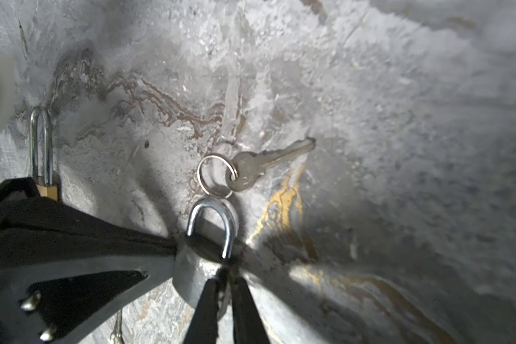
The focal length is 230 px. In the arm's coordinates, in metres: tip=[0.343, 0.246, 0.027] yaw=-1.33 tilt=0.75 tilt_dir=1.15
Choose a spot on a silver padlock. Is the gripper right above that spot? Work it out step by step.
Silver padlock: at (201, 262)
Spot straight below the gripper: (242, 274)
Offset right in the image ≈ -0.015 m
Offset up in the image ≈ 0.006 m
Image right, in the arm's axes = (cos(yaw), sin(yaw)) = (cos(-1.33), sin(-1.33)) = (0.238, -0.971)
Image up, in the arm's axes = (-sin(yaw), cos(yaw)) = (0.971, 0.238)
Move = offset right * image right + offset up * image up = -0.015 * (0.238, -0.971) + 0.006 * (0.971, 0.238) = (0.002, 0.016) m
New position = tip + move = (0.343, 0.246) + (0.002, 0.016) = (0.345, 0.262) m
Distance to move = sqrt(0.002^2 + 0.016^2) = 0.016 m
Lined up (within 0.02 m)? 0.016 < 0.02, so yes
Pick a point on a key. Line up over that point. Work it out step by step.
Key: at (251, 164)
Spot straight below the gripper: (242, 274)
Offset right in the image ≈ 0.006 m
Offset up in the image ≈ 0.048 m
Image right, in the arm's axes = (cos(yaw), sin(yaw)) = (cos(-1.33), sin(-1.33)) = (0.238, -0.971)
Image up, in the arm's axes = (-sin(yaw), cos(yaw)) = (0.971, 0.238)
Move = offset right * image right + offset up * image up = 0.006 * (0.238, -0.971) + 0.048 * (0.971, 0.238) = (0.048, 0.006) m
New position = tip + move = (0.343, 0.246) + (0.048, 0.006) = (0.391, 0.252) m
Distance to move = sqrt(0.048^2 + 0.006^2) = 0.048 m
Lined up before moving (within 0.02 m)? 0.048 >= 0.02, so no
